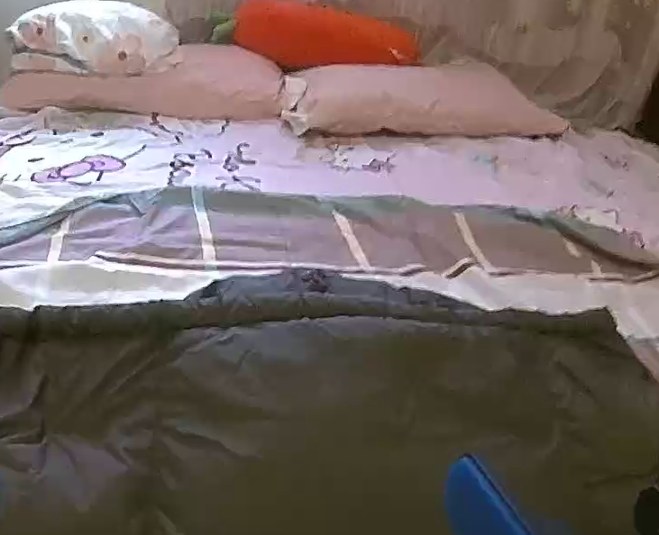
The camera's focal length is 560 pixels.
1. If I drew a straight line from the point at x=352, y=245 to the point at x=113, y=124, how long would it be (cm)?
72.0 centimeters
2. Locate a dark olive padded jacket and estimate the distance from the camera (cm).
x=309, y=464, 32.3 centimeters
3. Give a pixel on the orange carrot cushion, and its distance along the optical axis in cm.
x=324, y=31, 153.0 centimeters
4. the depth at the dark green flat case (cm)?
This image doesn't seem to have a dark green flat case in it.
